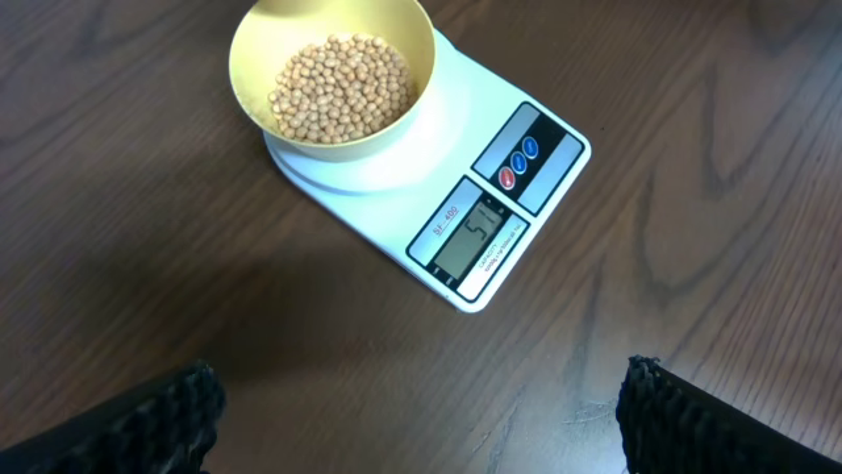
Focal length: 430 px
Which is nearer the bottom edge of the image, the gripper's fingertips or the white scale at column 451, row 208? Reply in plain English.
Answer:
The gripper's fingertips are closer to the bottom edge than the white scale at column 451, row 208.
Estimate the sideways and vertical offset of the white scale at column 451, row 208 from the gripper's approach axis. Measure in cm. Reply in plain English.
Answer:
The in-plane displacement from the gripper axis to the white scale at column 451, row 208 amounts to 1.8 cm to the right and 3.4 cm down.
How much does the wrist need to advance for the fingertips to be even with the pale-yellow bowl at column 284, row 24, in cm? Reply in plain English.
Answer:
Counting only the direction the gripper points, the pale-yellow bowl at column 284, row 24 is ahead of the jaw tips by 23.2 cm.
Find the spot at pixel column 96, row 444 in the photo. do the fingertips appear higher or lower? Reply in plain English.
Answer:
The fingertips are higher in the photo.
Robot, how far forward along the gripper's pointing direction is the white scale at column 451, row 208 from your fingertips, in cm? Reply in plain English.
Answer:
The white scale at column 451, row 208 lies ahead of the gripper tips, along the gripper axis, by 18.9 cm.
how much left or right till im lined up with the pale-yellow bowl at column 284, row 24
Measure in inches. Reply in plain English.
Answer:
To line the gripper up with the pale-yellow bowl at column 284, row 24, it needs to move 3.5 in to the left.
